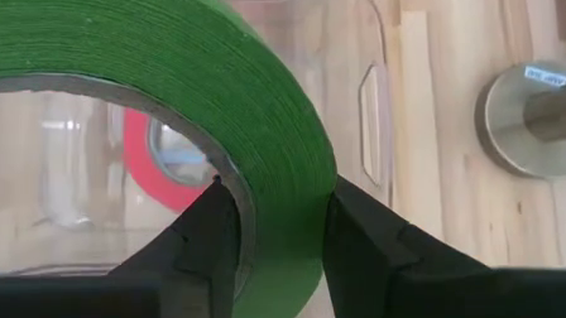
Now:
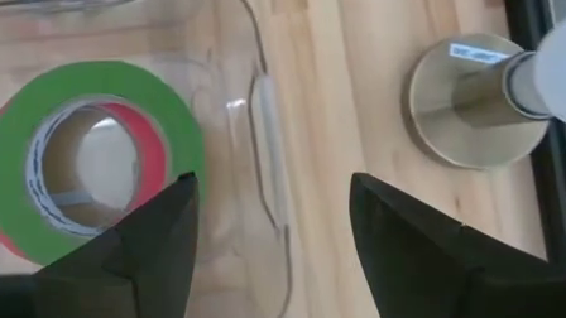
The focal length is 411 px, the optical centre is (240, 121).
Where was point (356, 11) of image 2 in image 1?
[443, 31]
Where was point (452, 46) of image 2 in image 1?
[528, 68]
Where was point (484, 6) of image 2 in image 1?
[558, 39]
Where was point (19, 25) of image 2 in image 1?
hidden
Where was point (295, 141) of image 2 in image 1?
[379, 135]
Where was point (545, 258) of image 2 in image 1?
out of view
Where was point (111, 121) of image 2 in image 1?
hidden
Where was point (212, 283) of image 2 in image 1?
hidden
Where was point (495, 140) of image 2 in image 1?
[561, 153]
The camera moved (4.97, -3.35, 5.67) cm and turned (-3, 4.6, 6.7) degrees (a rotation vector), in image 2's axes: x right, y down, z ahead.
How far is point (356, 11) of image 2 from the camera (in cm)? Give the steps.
Match in image 1: (443, 31)
Lens distortion: small
With the camera's turn undone = (443, 31) rotated by (3, -4.6, -6.7) degrees = (393, -9)
Disparity in x = 393 - 356 = 37 px
Pixels from centre = 393 - 240 = 153 px
Depth = (focal length · move right - pixels from centre · move ahead) / disparity = (411 · 4.97 - 153 · 5.67) / 37 = (2042.67 - 867.51) / 37 = 1175.16 / 37 = 31.8 cm
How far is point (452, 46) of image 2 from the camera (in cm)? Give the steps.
Match in image 1: (528, 68)
Lens distortion: small
With the camera's turn undone = (528, 68) rotated by (3, -4.6, -6.7) degrees = (475, 19)
Disparity in y = 19 - 46 = -27 px
Pixels from centre = 19 - 121 = -102 px
Depth = (focal length · move down - pixels from centre · move ahead) / disparity = (411 · (-3.35) - (-102) · 5.67) / (-27) = (-1376.85 - (-578.34)) / (-27) = -798.51 / (-27) = 29.6 cm
